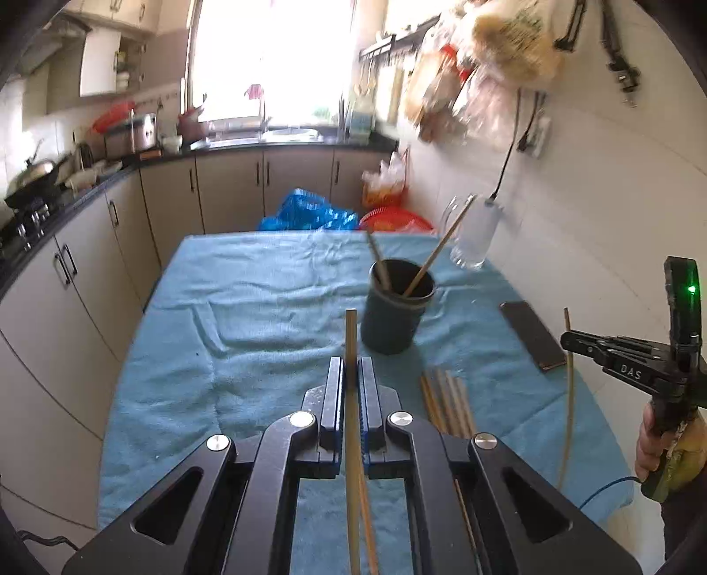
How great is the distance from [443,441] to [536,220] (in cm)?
71.3

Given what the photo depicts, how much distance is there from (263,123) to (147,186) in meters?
0.81

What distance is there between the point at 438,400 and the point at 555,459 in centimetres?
19.7

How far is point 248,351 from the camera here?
0.33m

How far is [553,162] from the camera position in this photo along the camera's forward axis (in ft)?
1.54

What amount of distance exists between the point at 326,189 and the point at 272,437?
1.49 meters

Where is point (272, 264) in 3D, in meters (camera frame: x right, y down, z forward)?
(-0.146, -0.056, 0.484)

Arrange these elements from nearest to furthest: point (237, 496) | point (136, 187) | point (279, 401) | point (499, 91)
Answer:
1. point (237, 496)
2. point (279, 401)
3. point (499, 91)
4. point (136, 187)

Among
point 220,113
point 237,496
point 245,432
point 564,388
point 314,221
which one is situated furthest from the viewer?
point 220,113

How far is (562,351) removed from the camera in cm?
37.6

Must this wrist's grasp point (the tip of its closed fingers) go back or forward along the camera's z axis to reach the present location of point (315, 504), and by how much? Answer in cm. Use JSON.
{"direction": "forward", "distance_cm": 6.7}

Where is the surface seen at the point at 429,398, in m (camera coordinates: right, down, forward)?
(0.095, 0.126, 0.305)

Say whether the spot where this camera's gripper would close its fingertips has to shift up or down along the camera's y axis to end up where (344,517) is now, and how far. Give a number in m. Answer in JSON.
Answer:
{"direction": "down", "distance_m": 0.172}

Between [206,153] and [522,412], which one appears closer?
[522,412]

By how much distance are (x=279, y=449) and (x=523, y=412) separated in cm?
36.5

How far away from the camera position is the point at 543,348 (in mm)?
383

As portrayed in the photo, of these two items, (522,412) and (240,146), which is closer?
(522,412)

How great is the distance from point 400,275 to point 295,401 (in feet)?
0.66

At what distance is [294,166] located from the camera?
129.1 centimetres

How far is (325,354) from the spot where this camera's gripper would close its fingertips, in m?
0.22

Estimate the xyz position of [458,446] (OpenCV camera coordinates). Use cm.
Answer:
(3.1, 4.4, 6.7)

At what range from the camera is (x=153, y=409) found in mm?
232

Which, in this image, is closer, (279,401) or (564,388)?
(279,401)

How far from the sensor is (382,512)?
0.20 metres

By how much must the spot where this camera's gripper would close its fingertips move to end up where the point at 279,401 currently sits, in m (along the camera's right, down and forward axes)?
(-0.081, 0.085, 0.151)

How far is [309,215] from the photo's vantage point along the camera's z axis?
888mm

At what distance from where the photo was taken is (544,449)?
24.6 cm
